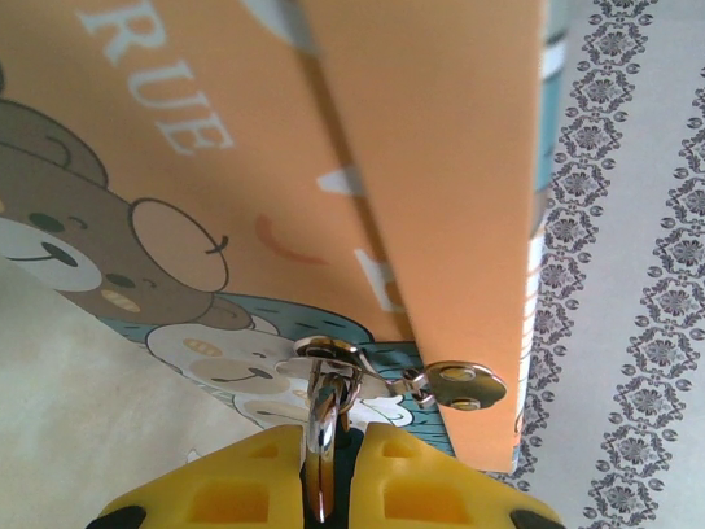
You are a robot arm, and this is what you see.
How much distance separates the camera from the point at (230,253)? -> 2.5 inches.
How much distance separates the camera from the point at (58,328)? -> 4.8 inches.
I need to know if the point at (683,116) is closer than 20 inches to the camera. (Y/N) -> N.
Depth of the point at (17,396) from the viewer? -> 4.5 inches.
Verify: the point at (393,310) has smaller depth from the camera than the point at (643,315). (Y/N) -> Y.
